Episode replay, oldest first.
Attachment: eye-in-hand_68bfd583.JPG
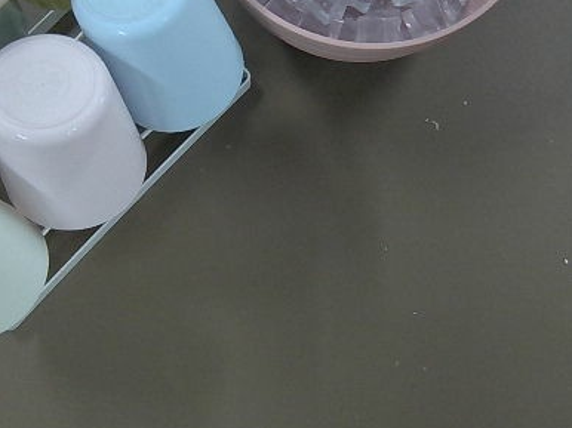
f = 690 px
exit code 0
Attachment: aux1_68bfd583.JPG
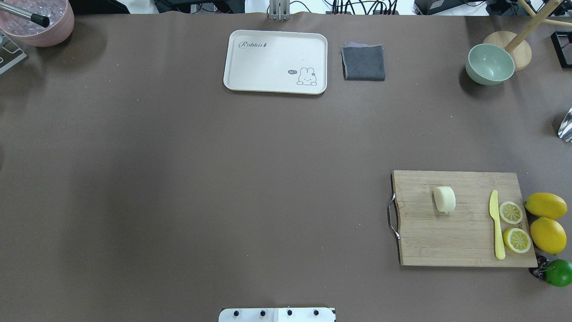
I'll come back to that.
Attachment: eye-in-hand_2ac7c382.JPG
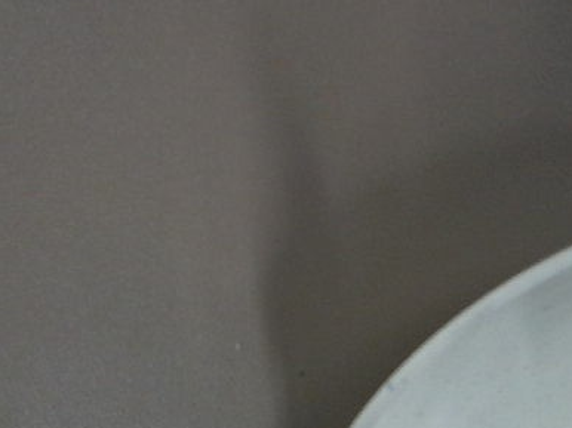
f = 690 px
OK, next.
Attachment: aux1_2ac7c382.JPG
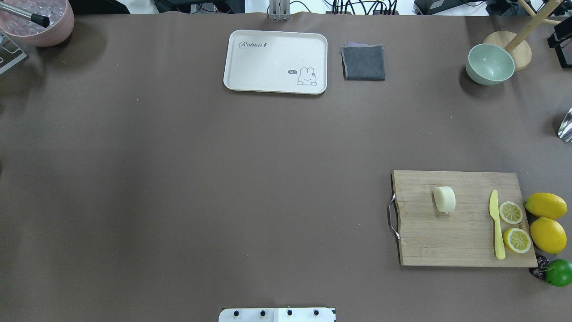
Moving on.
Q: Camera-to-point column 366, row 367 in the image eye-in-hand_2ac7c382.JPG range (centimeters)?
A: 16.1 cm.
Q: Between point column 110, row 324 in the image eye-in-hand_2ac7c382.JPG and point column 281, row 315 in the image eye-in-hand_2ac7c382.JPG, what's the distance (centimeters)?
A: 4.0 cm.
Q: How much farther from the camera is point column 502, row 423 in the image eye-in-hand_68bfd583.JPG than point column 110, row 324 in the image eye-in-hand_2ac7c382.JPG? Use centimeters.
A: 27.5 cm.
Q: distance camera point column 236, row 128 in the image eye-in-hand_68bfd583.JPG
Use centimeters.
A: 46.2 cm.
